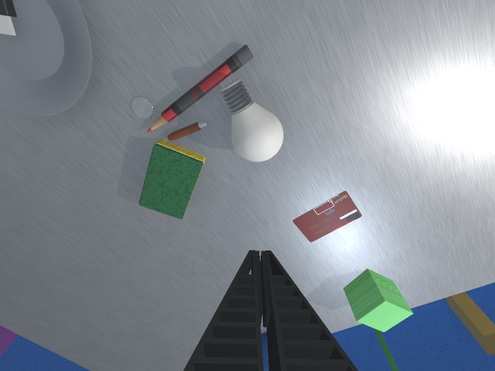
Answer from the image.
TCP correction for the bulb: 0.2 cm left, then 3.2 cm up
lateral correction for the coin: 12.5 cm left
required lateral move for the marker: Left
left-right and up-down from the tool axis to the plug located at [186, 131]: 7.6 cm left, then 1.5 cm up
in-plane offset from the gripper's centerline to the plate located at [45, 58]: 21.3 cm left, then 8.9 cm up
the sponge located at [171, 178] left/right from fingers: 9.8 cm left
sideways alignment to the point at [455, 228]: 30.5 cm right
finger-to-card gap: 24.6 cm
